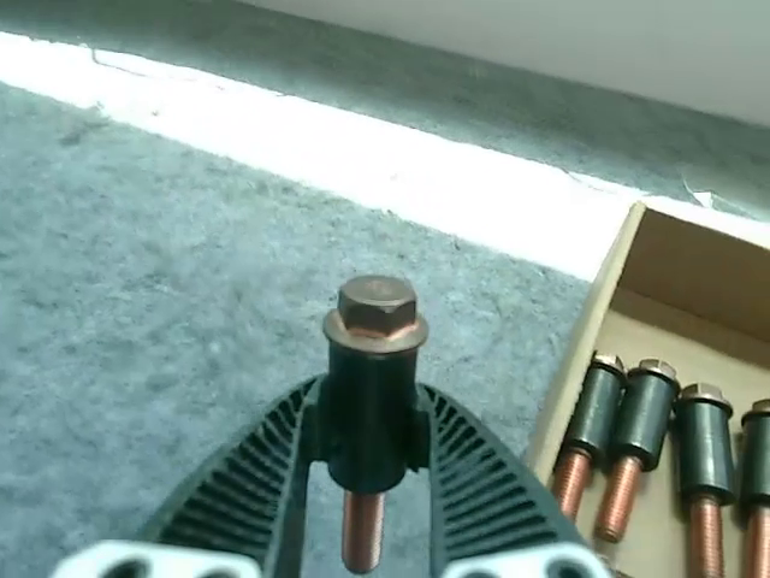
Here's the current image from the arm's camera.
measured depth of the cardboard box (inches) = 10
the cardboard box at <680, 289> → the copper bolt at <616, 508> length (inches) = 5
